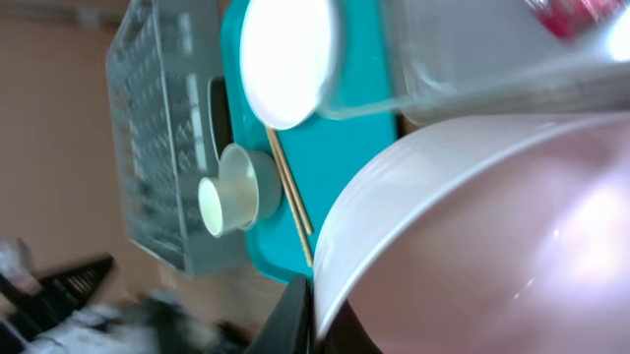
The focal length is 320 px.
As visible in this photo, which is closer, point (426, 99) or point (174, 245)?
point (426, 99)

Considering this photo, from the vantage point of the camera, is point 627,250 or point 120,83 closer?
point 627,250

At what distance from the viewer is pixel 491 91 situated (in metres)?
0.225

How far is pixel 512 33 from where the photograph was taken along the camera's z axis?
8.36 inches

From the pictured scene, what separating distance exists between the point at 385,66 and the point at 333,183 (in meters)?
0.139

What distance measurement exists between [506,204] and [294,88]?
0.310 meters

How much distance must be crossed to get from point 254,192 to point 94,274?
242mm

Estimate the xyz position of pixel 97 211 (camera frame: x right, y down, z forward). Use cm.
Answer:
(-63.5, 10.8, 93.8)

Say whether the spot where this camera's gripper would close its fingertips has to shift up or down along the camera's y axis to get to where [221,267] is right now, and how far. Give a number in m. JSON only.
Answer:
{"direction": "down", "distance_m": 0.118}

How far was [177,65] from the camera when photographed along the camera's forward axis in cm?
49.4

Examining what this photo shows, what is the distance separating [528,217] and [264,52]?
384mm

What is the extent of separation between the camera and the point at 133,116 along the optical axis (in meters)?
0.860

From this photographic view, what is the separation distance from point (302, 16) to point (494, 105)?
23.3cm

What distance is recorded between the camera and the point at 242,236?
549mm

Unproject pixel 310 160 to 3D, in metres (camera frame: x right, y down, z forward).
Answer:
(-0.002, -0.018, 0.393)

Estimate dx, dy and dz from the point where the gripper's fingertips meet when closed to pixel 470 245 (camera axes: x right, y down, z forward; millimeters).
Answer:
(60, -8, 26)

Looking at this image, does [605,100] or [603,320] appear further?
[605,100]

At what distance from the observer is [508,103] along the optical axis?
0.717 feet

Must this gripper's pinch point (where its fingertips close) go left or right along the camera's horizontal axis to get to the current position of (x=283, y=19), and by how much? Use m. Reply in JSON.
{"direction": "left", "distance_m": 0.034}

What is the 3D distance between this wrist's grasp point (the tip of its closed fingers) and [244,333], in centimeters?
59.0

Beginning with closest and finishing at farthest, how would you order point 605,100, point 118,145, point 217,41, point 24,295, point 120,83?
point 605,100 < point 24,295 < point 217,41 < point 120,83 < point 118,145

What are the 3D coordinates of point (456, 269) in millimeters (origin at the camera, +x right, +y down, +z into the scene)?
(56, 37, 124)

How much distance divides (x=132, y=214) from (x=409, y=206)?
3.413 feet

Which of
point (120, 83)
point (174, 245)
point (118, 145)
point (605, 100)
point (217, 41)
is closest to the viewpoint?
point (605, 100)

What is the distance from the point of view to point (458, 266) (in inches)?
4.86

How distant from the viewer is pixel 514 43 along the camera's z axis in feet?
0.695

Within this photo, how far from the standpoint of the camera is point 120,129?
0.926 m
